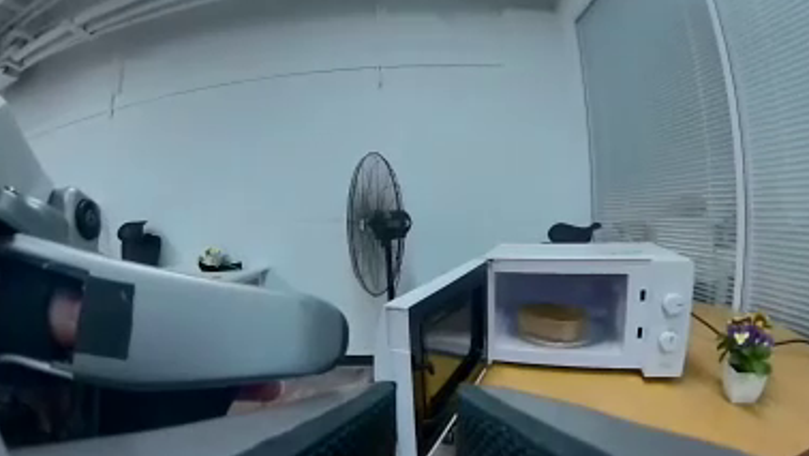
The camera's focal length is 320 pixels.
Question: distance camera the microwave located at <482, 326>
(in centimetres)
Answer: Approximately 65.5 cm.

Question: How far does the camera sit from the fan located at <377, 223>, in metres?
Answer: Approximately 1.690 m.

